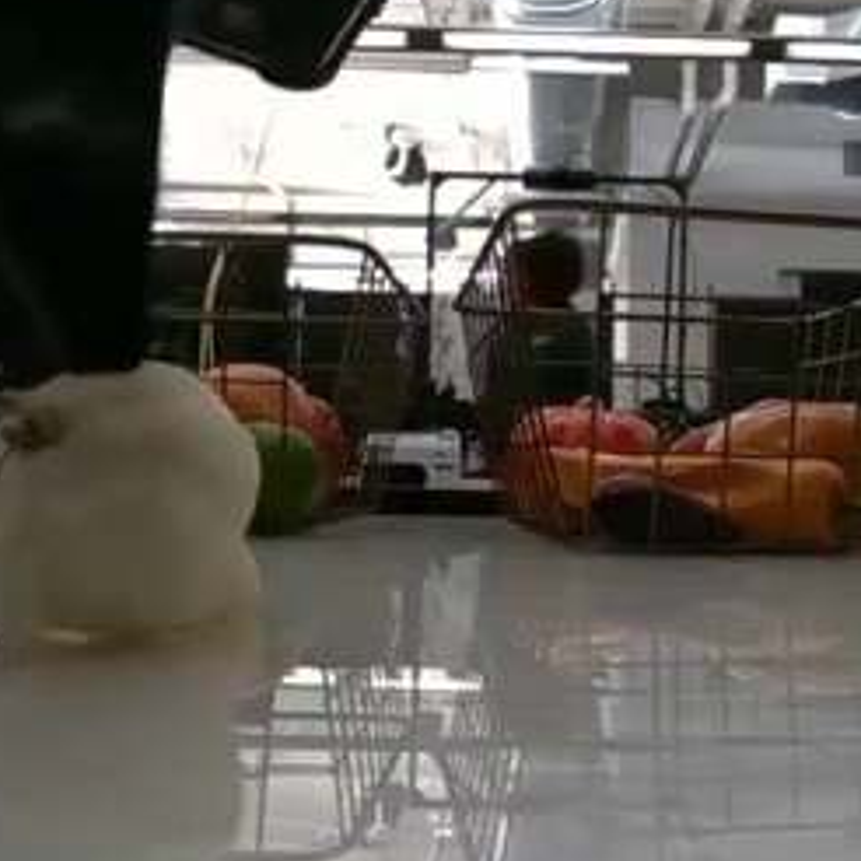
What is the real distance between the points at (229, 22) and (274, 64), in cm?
1.6
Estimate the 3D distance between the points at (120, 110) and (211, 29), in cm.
9.2
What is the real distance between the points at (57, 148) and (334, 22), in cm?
10.1
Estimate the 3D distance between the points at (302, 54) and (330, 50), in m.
0.007
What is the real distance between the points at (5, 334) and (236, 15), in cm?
8.6
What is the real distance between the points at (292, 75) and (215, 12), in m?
0.02
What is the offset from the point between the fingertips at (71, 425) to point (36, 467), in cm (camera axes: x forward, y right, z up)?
2.1, -1.6, -0.9
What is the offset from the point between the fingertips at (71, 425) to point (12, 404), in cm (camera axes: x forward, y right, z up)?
2.3, -2.2, 0.3
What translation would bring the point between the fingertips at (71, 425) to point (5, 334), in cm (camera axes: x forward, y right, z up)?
2.9, -2.6, 1.6
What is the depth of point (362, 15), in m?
0.25
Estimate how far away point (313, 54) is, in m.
0.27
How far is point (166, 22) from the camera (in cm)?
17.8
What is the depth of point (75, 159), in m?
0.17
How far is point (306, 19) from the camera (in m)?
0.26
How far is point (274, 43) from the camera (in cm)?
26.2
